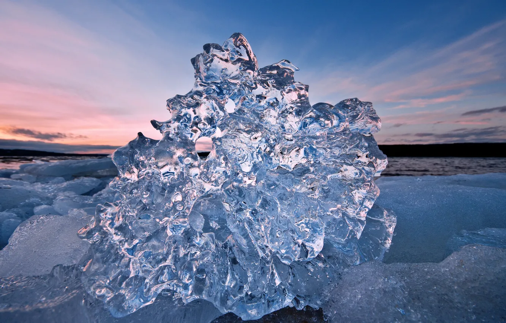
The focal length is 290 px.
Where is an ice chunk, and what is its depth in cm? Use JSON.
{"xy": [240, 195], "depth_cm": 40.2}
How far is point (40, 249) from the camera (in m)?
0.44
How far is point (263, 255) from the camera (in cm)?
39.0
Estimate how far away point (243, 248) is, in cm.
39.1
